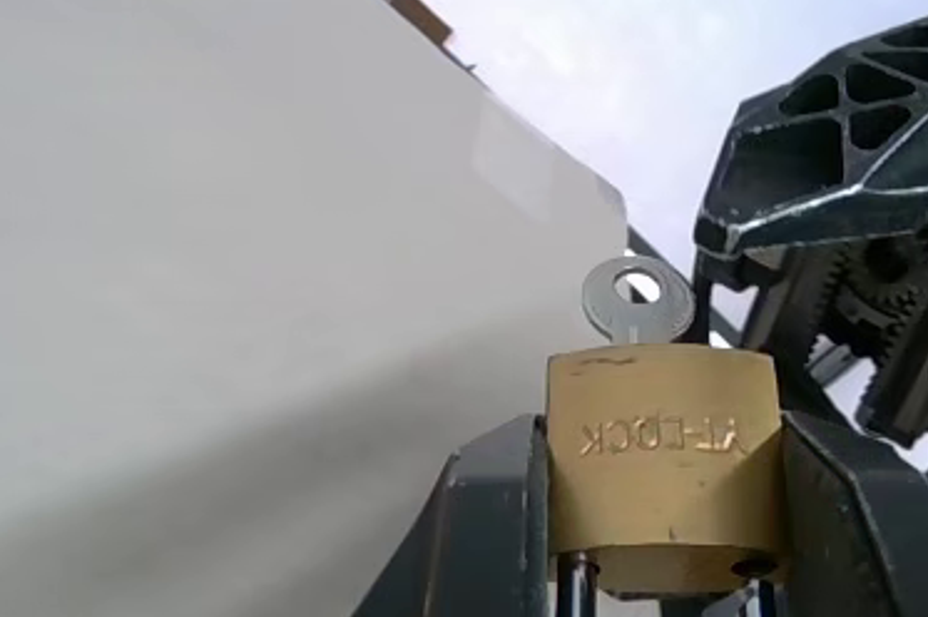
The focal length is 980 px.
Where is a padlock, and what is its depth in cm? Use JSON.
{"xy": [665, 483], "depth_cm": 8.9}
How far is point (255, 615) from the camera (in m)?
0.26
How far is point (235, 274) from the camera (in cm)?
35.1
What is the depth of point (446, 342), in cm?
40.9
